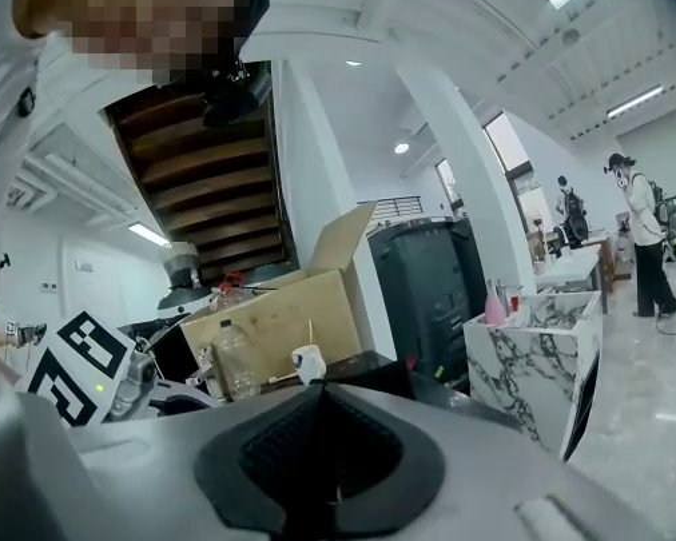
Input: the depth at pixel (461, 274)? Reply in plain English.
Output: Its depth is about 1.16 metres.
Input: the depth at pixel (241, 167)? Reply in plain English.
Output: Its depth is about 1.64 metres.
Input: the depth at the black bin at (432, 290)? Reply in plain English.
Output: Its depth is about 1.03 metres.
Input: the depth at pixel (193, 235)? Reply in plain English.
Output: Its depth is about 1.86 metres.
Input: the depth at pixel (261, 339)? Reply in plain English.
Output: Its depth is about 0.54 metres.
